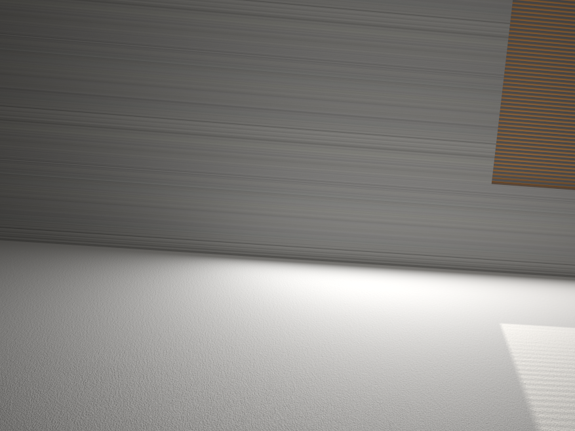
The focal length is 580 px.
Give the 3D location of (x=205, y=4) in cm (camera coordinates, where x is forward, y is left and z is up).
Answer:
(396, 57, 147)

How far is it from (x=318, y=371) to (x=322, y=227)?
6.00ft

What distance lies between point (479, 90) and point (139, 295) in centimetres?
273

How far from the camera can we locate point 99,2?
3936 mm

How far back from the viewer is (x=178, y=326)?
2931 millimetres

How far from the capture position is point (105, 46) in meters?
3.99

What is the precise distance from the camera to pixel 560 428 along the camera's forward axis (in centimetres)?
224

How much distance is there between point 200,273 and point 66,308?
3.17 ft

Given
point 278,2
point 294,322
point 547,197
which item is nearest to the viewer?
point 294,322

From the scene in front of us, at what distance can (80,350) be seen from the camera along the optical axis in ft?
8.49

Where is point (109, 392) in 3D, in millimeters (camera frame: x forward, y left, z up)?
(2258, 669, -664)

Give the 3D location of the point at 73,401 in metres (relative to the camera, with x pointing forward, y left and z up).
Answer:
(2.18, 0.77, -0.67)

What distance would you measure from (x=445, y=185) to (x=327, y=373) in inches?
85.5

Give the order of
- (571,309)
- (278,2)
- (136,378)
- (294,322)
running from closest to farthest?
1. (136,378)
2. (294,322)
3. (571,309)
4. (278,2)

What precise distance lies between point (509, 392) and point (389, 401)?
1.83 feet

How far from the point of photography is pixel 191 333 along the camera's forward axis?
9.37 feet

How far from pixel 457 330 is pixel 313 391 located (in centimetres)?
113

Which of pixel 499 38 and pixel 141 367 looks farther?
pixel 499 38

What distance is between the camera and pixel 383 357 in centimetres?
274

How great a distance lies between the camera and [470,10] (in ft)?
13.2

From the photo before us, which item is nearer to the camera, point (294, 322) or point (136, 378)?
point (136, 378)

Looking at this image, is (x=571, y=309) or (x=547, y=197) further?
(x=547, y=197)

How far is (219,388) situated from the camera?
2355mm
